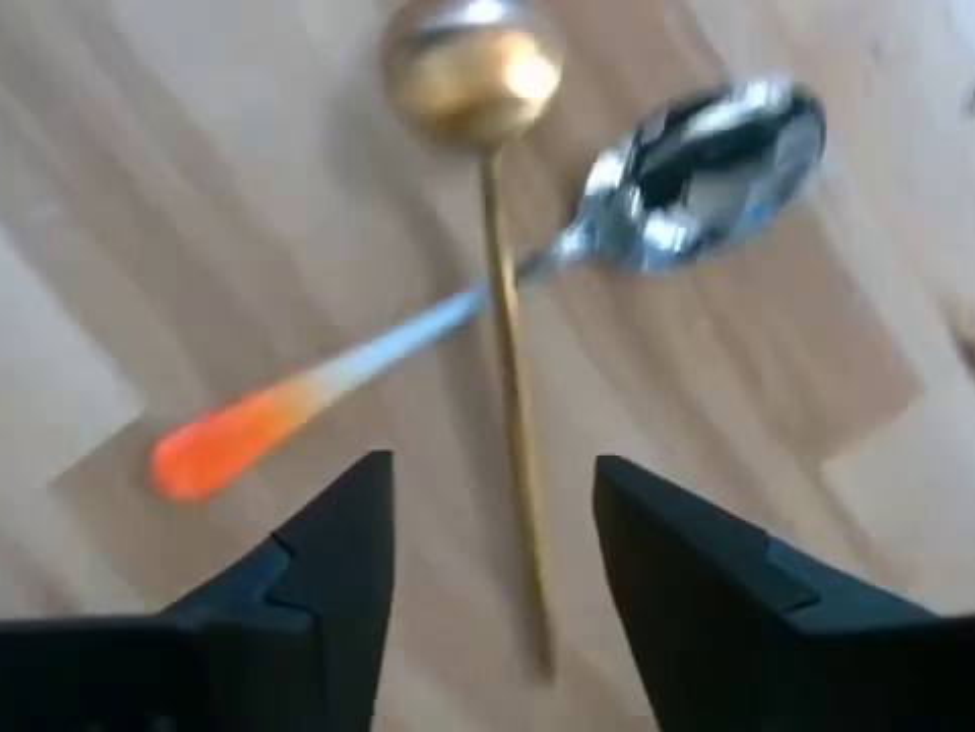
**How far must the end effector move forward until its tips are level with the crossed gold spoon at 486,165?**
~66 mm

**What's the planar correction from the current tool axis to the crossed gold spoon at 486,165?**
2 mm to the left, 46 mm up

